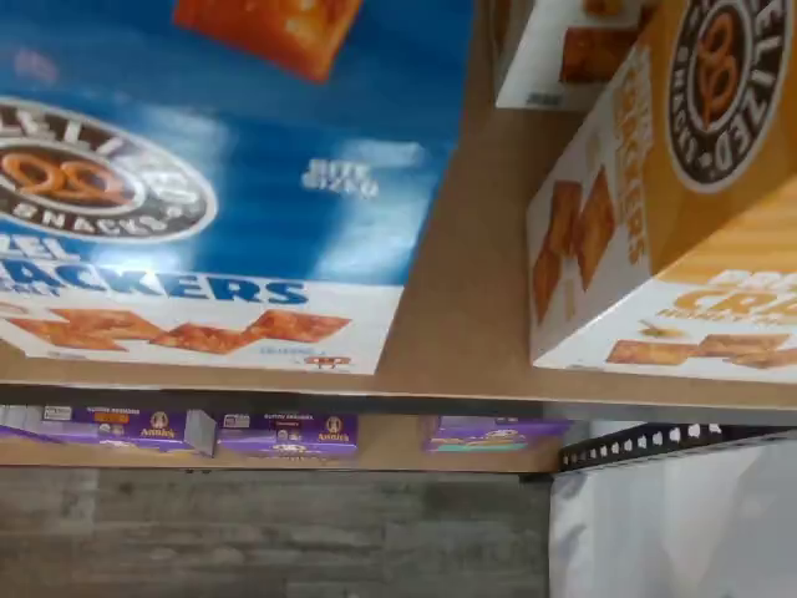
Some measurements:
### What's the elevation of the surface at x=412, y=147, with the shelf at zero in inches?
8.2 in

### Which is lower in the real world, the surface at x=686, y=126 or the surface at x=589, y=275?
the surface at x=589, y=275

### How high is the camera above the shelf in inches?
12.5 in

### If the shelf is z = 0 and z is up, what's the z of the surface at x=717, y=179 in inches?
6.7 in

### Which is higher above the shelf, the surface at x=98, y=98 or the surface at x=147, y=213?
the surface at x=98, y=98

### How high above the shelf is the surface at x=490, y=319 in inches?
0.0 in

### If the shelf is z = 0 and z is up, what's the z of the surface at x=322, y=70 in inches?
8.5 in

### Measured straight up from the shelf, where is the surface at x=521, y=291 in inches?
0.0 in

